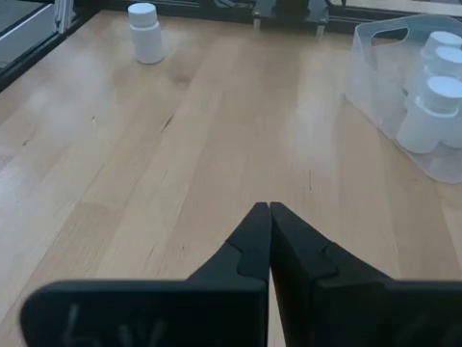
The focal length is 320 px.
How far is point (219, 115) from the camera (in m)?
0.373
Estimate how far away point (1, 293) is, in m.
0.227
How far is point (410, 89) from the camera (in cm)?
34.7
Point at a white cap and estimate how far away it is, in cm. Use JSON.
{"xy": [146, 15], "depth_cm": 40.5}
